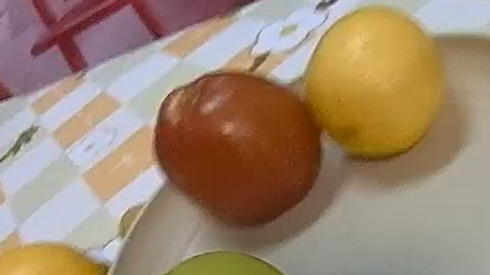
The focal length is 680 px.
**Question:** With columns numbered from the left edge, is the column shift that would bring the yellow fruit located at x=377, y=75 to the centre negative or positive?
**Answer:** negative

**Question:** From which side should air be blown at the yellow fruit located at x=377, y=75 to move it away from the photo's middle, right or left?
**Answer:** left

